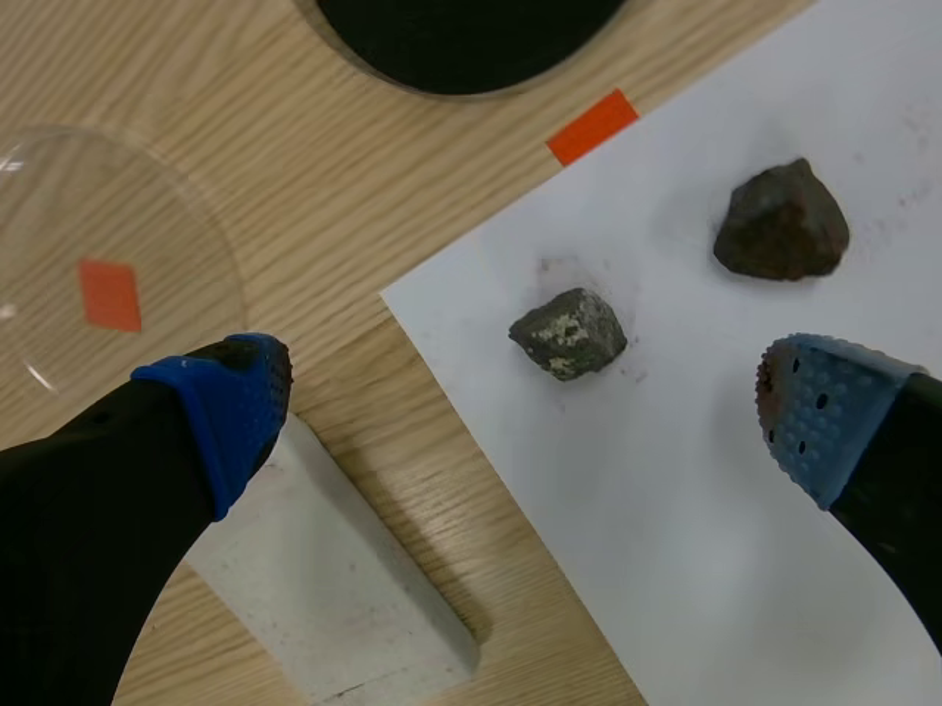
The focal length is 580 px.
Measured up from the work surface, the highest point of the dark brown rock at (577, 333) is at 2.5 centimeters.
